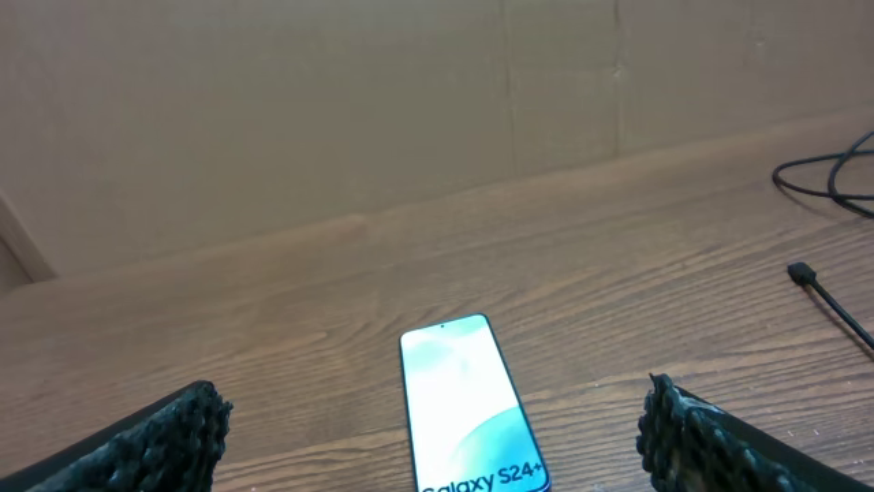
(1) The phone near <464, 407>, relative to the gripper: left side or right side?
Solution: right
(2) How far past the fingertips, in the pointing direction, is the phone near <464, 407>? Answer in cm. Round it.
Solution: 15 centimetres
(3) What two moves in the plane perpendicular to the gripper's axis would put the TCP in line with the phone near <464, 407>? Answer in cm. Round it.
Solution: 2 centimetres right; 15 centimetres down
